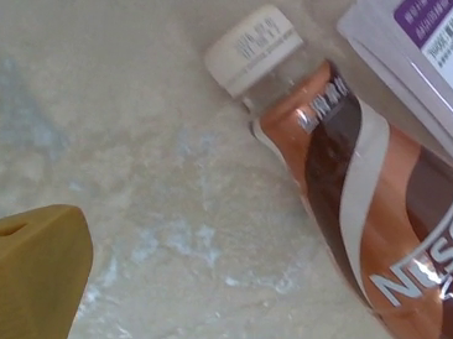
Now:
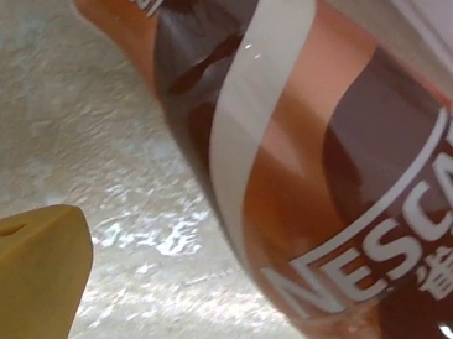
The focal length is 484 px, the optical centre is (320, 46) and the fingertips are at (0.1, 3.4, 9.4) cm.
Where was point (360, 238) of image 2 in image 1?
[429, 249]
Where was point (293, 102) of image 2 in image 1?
[385, 181]
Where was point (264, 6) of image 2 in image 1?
[364, 126]
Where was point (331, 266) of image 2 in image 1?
[413, 267]
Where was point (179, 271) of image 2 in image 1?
[288, 304]
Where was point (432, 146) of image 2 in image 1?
out of view
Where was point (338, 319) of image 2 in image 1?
[412, 305]
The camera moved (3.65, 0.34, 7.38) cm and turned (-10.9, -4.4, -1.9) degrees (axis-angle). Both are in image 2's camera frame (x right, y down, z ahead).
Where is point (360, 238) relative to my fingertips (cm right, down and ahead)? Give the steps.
In image 1: (429, 249)
Lens distortion: small
Corrected for the turn = (429, 249) rotated by (10.9, 4.4, 1.9) degrees = (456, 154)
Shift in x = 456 − 360 = 96 px
Pixels from centre = 456 − 320 = 136 px
Depth = (focal length × move right − pixels from centre × move ahead) / shift = (484 × 3.65 − 136 × 7.38) / 96 = (1766.6 − 1003.68) / 96 = 762.92 / 96 = 7.9 cm
Right of the camera = (x − centre x) × depth / focal length = (360 − 320) × 7.9 / 484 = 0.7 cm
Down from the camera = (y − centre y) × depth / focal length = (238 − 46) × 7.9 / 484 = 3.1 cm
From the fingertips = (right, down, depth) − fingertips = (0.7, 3.1, 7.9) − (0.1, 3.4, 9.4) = (0.6, -0.3, -1.5) cm
Would closing now pinch that exact spot? yes
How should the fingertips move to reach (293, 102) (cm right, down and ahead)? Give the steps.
In image 1: (385, 181)
Lens distortion: small
Corrected for the turn = (385, 181) rotated by (10.9, 4.4, 1.9) degrees = (418, 89)
Shift in x = 418 − 293 = 125 px
Pixels from centre = 418 − 320 = 98 px
Depth = (focal length × move right − pixels from centre × move ahead) / shift = (484 × 3.65 − 98 × 7.38) / 125 = (1766.6 − 723.24) / 125 = 1043.36 / 125 = 8.3 cm
Right of the camera = (x − centre x) × depth / focal length = (293 − 320) × 8.3 / 484 = -0.5 cm
Down from the camera = (y − centre y) × depth / focal length = (102 − 46) × 8.3 / 484 = 1.0 cm
From the fingertips = (right, down, depth) − fingertips = (-0.5, 1.0, 8.3) − (0.1, 3.4, 9.4) = (-0.6, -2.4, -1.1) cm
Would closing now pinch that exact spot? no
